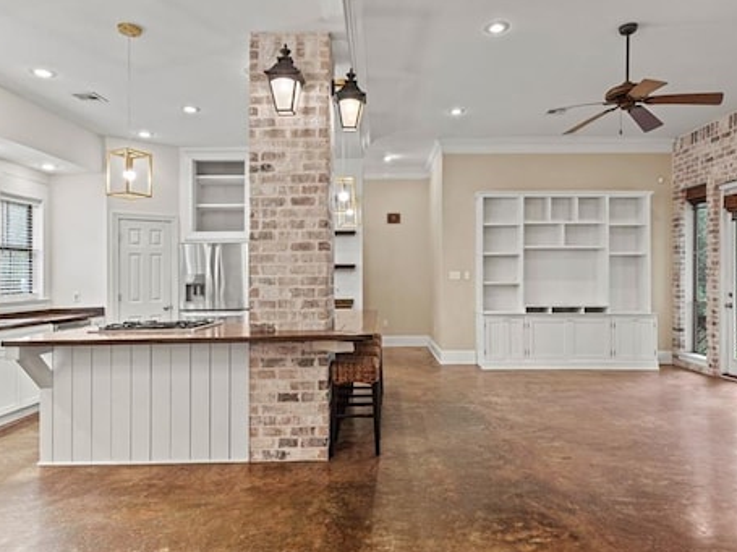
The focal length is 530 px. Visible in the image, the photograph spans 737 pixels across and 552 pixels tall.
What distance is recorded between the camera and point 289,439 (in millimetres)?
3651

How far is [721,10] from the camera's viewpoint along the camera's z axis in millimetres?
3491

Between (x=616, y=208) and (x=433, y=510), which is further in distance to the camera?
(x=616, y=208)

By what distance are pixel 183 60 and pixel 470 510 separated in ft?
12.8

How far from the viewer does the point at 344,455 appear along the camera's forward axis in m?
3.72

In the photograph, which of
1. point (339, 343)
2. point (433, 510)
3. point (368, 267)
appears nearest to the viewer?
point (433, 510)

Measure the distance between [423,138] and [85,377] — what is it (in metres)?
4.99

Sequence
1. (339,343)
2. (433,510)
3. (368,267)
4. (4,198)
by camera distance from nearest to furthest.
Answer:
(433,510)
(339,343)
(4,198)
(368,267)

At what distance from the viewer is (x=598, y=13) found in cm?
362

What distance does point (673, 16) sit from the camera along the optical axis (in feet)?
11.8

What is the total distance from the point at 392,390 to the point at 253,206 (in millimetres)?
2875

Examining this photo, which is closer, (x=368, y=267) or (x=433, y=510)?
(x=433, y=510)

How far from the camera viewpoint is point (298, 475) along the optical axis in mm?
3385

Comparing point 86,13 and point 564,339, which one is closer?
point 86,13

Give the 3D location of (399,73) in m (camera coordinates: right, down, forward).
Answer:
(0.29, -1.84, 4.84)

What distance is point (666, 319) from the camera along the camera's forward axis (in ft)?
22.5

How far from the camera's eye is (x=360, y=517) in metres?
2.73

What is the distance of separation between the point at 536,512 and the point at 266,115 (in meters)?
2.97

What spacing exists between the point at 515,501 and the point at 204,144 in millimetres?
5901

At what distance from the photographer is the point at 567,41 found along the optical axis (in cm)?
407

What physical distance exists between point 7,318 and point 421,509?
4.81 metres

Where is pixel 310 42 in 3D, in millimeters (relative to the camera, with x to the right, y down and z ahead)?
(-385, -1588, 3689)

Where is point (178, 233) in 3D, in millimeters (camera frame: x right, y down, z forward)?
(-2431, -541, 7168)
